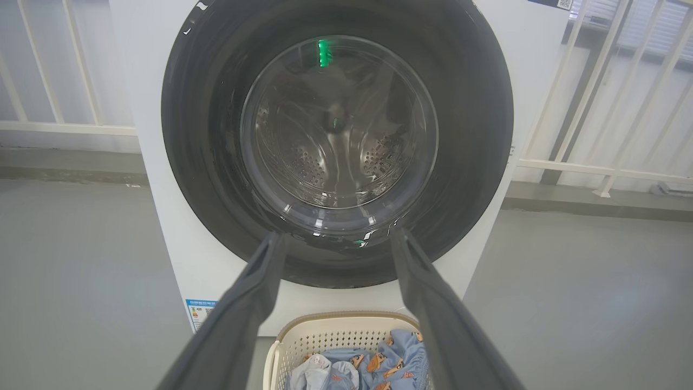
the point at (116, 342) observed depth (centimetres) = 54.8
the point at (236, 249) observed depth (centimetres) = 43.0
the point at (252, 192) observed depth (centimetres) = 42.1
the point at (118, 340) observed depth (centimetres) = 55.3
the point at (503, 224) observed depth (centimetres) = 111.9
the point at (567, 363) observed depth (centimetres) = 57.8
